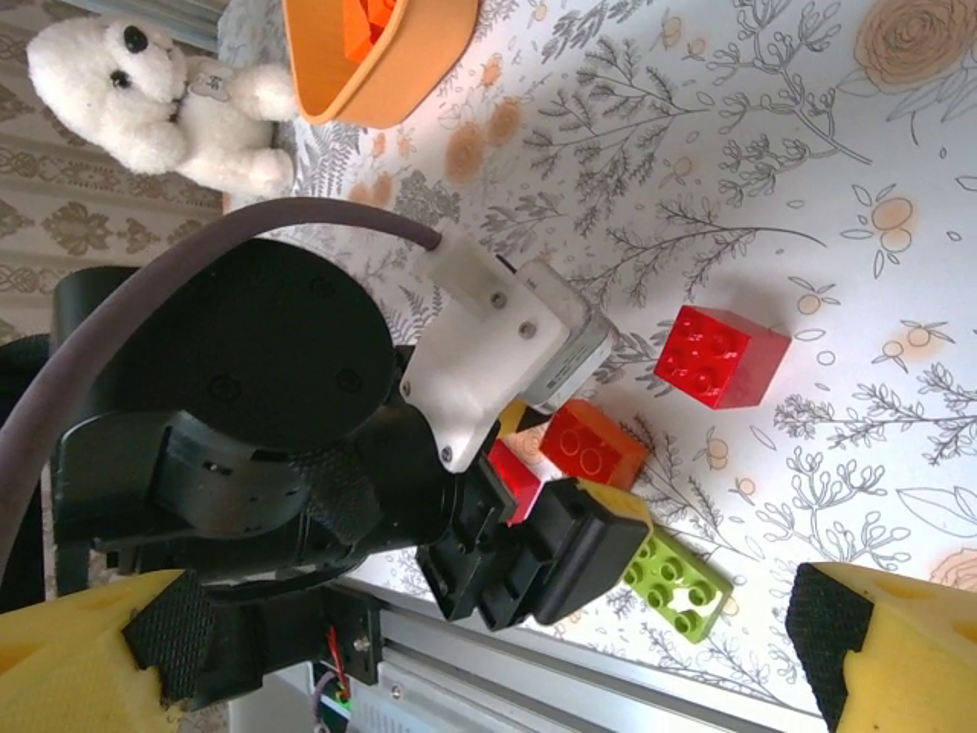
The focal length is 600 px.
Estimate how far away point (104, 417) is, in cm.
10.5
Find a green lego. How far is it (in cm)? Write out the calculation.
Position in the image: (680, 587)
Edge pixels: (658, 610), (699, 559)
Size in pixels = √((699 − 658)² + (610 − 559)²) = 65 px
Real size ≈ 3.1 cm
Depth = focal length × real size / size in pixels = 600 × 3.1 / 65 = 28.6 cm
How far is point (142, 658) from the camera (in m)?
0.08
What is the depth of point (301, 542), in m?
0.19
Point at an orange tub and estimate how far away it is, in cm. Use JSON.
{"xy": [374, 92], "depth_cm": 40.4}
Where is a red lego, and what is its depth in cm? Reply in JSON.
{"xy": [721, 358], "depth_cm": 22.6}
